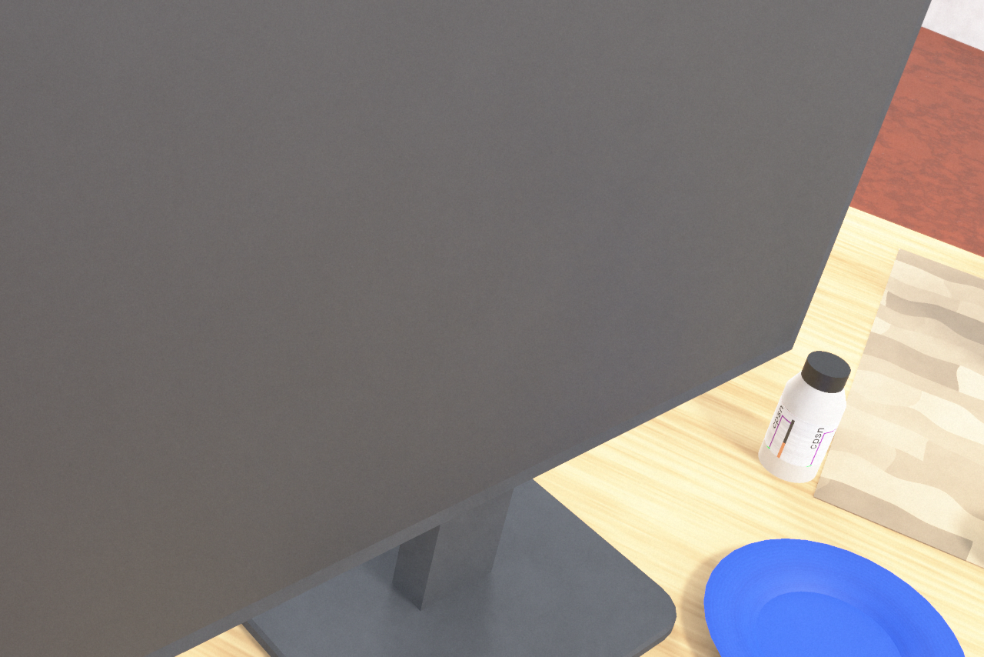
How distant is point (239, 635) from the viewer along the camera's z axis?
68.1 cm

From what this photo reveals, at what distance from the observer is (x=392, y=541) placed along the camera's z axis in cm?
62.6

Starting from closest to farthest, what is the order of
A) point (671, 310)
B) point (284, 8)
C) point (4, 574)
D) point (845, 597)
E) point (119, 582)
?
point (284, 8), point (4, 574), point (119, 582), point (671, 310), point (845, 597)

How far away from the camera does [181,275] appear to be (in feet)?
1.421

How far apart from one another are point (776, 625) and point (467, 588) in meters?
0.189

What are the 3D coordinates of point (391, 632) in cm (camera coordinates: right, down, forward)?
(-5.4, 16.5, 69.0)

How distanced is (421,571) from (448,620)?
0.034 meters

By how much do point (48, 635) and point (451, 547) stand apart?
0.836 ft

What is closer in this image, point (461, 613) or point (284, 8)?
point (284, 8)

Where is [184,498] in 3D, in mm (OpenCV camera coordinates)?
(-120, 66, 497)

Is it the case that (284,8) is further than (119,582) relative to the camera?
No

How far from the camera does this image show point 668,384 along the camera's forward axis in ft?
2.459

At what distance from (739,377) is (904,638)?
0.267m

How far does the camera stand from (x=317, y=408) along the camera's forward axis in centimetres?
52.5

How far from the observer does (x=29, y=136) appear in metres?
0.363

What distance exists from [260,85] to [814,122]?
38.4 centimetres

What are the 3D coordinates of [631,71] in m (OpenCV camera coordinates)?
(0.061, -0.112, 0.553)

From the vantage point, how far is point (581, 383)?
674 mm

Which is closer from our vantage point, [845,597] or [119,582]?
[119,582]

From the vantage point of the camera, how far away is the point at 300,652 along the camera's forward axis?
0.667 meters

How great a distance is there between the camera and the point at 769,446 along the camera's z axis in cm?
88.5

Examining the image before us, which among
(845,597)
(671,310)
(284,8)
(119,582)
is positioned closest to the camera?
(284,8)

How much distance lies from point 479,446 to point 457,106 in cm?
20.7
